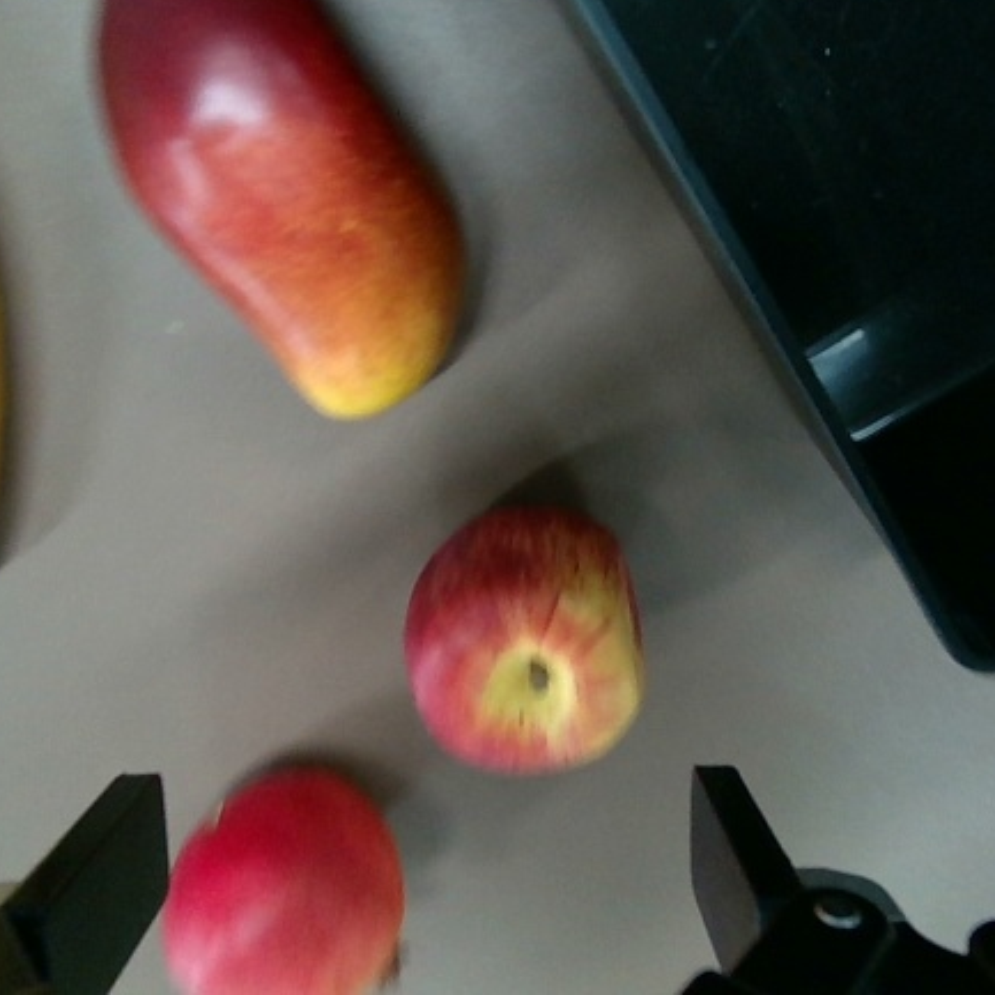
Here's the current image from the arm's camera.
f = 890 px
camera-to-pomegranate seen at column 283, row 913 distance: 10.5 in
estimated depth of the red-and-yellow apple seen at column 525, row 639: 9.1 in
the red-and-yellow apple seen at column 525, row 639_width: 2.5 in
